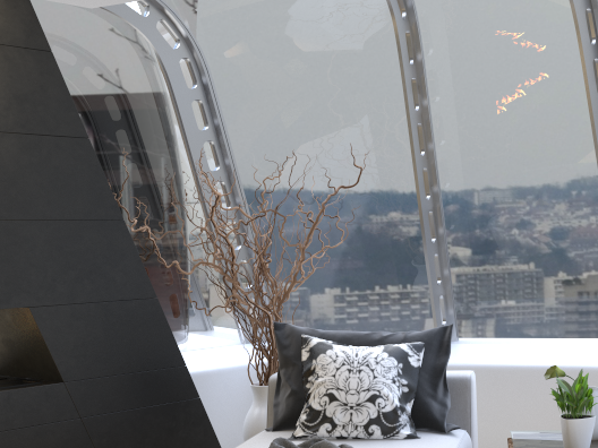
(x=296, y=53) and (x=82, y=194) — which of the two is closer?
(x=82, y=194)

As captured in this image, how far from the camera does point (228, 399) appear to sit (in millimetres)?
6764

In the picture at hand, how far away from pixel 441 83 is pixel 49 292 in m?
2.82

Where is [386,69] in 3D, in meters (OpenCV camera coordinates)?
(0.58, -1.01, 6.57)

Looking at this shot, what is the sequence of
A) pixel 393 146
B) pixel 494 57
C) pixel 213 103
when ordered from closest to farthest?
pixel 494 57, pixel 393 146, pixel 213 103

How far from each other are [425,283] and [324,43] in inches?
69.7

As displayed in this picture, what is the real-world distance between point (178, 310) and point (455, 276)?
1.91 metres

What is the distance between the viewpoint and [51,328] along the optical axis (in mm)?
5178

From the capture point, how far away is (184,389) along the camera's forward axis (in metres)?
5.76

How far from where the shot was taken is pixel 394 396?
16.3 ft

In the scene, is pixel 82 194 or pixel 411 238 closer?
pixel 82 194

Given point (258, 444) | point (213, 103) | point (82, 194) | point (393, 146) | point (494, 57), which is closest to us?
point (258, 444)

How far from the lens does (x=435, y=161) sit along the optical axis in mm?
6606

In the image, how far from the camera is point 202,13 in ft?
22.5

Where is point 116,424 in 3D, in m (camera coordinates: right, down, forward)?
(-0.98, 1.08, 5.43)

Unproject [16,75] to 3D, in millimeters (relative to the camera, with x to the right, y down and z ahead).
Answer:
(-1409, -744, 5105)

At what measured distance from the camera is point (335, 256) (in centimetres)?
712

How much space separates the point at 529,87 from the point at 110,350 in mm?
2994

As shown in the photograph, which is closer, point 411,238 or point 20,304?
point 20,304

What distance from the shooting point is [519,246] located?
6543mm

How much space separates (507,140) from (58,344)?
3046 mm

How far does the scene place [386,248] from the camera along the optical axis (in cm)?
694

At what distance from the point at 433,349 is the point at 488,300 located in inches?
60.0
